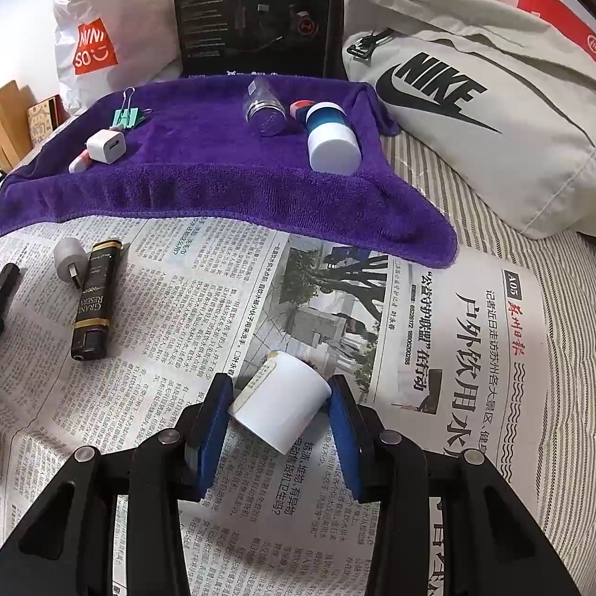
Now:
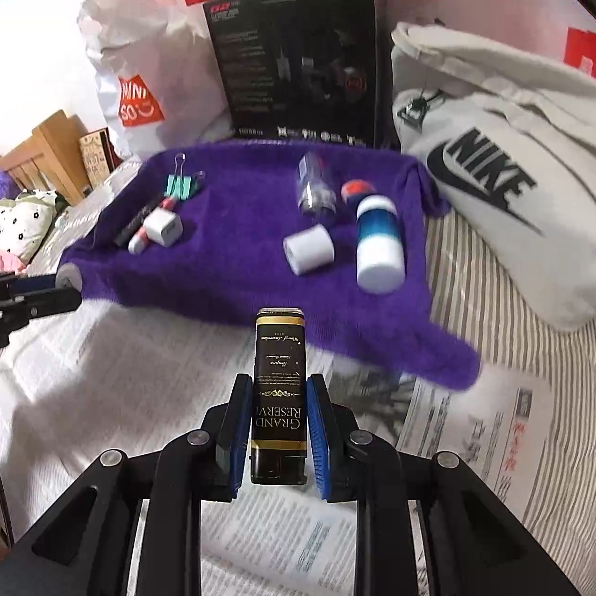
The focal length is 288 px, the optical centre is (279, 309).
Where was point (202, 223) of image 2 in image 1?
[147, 142]
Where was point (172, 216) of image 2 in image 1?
[116, 133]
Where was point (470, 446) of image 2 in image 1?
[467, 326]
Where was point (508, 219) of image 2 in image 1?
[460, 123]
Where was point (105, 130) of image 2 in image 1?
[54, 96]
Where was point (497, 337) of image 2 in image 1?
[466, 229]
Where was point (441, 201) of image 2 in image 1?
[391, 122]
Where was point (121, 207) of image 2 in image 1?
[66, 140]
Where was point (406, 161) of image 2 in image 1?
[355, 85]
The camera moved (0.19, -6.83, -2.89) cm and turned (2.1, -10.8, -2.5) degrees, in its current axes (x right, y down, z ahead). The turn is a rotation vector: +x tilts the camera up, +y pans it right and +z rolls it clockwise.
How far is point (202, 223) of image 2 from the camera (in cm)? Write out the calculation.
Same point in image 1: (147, 142)
Lens distortion: too large to triangulate
Depth by eye ~ 27.5 cm
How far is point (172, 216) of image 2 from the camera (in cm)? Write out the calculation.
Same point in image 1: (116, 133)
Lens distortion: too large to triangulate
Depth by eye ~ 25.2 cm
